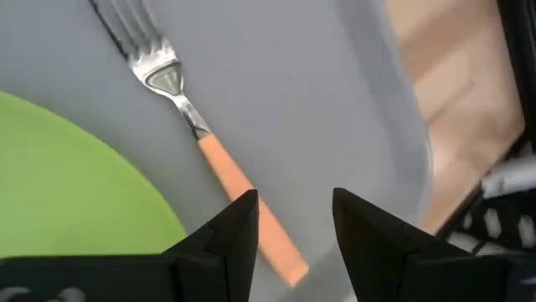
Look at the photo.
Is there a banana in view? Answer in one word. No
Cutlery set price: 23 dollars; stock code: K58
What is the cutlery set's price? The cutlery set's price is 23 dollars.
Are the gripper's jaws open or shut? They are open
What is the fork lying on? A grey tray-like surface
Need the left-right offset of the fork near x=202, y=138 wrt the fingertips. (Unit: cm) left 5.0 centimetres
